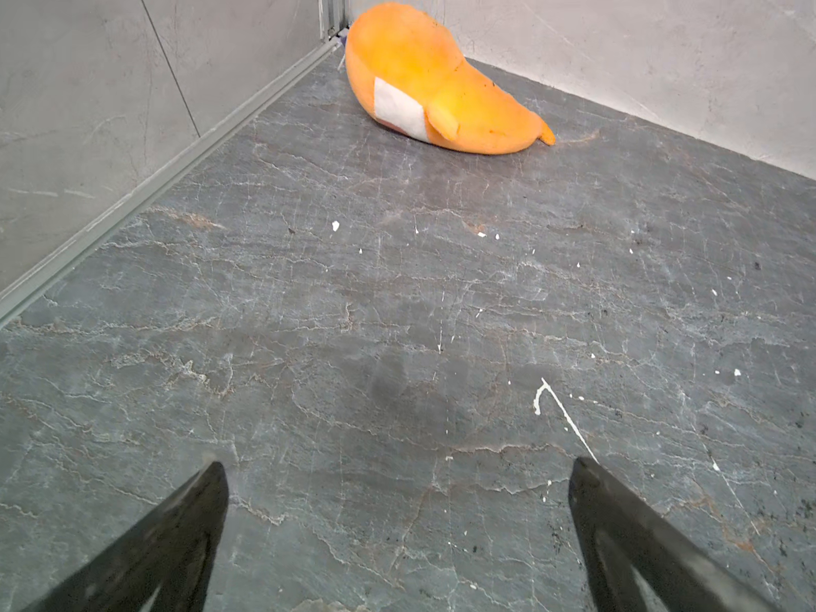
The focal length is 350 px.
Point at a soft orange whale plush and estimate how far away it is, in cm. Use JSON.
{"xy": [435, 86], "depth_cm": 31.1}
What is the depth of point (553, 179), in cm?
35.5
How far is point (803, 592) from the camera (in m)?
0.194
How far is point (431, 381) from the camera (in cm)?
23.8
